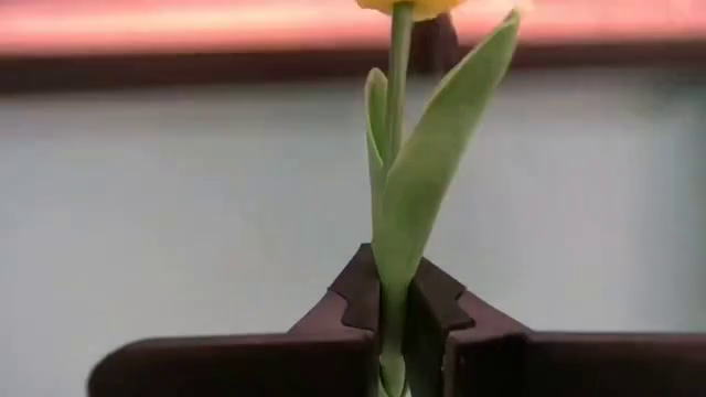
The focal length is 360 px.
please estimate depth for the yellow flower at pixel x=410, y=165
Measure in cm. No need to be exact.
Roughly 8 cm from the viewpoint.

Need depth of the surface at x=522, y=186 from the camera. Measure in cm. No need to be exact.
Depth: 18 cm.

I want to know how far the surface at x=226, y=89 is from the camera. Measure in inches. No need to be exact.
7 in, roughly.

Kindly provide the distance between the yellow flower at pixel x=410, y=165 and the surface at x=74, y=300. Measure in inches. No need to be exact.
Best guess: 7 in.

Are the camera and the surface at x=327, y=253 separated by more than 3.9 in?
yes

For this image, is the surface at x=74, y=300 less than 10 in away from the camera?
yes

